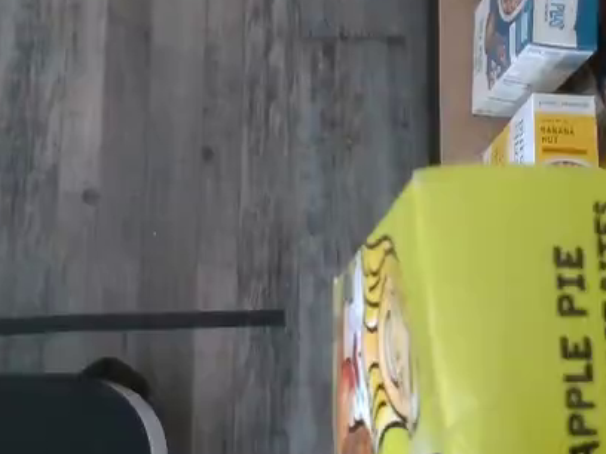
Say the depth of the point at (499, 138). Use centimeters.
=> Seen from the camera, the point at (499, 138) lies at a depth of 92.1 centimeters.
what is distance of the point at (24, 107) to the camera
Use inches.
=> The range from the camera to the point at (24, 107) is 42.8 inches.
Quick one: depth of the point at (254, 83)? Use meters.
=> The estimated depth of the point at (254, 83) from the camera is 1.098 meters.
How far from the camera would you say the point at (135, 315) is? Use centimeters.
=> Seen from the camera, the point at (135, 315) lies at a depth of 103.4 centimeters.
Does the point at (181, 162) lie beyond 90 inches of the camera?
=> No.
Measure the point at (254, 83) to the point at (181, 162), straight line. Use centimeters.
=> From the point at (254, 83) to the point at (181, 162) it is 13.3 centimeters.
